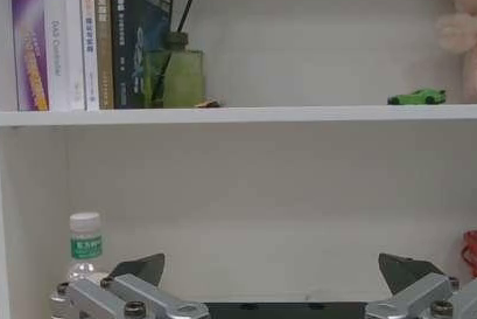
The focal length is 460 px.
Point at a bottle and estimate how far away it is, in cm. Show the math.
Pixel: (85, 226)
Opposite edges: (71, 246), (101, 247)
Apparent size = sqrt((101 - 71)^2 + (247 - 246)^2) = 30 px
Actual size ≈ 3.9 cm
Distance from the camera = focal length * actual size / apparent size = 460 * 3.9 / 30 = 59.8 cm
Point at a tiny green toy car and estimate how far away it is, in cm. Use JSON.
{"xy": [425, 95], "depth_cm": 64.9}
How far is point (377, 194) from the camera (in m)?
0.844
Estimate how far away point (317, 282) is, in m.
0.856
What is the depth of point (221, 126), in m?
0.806
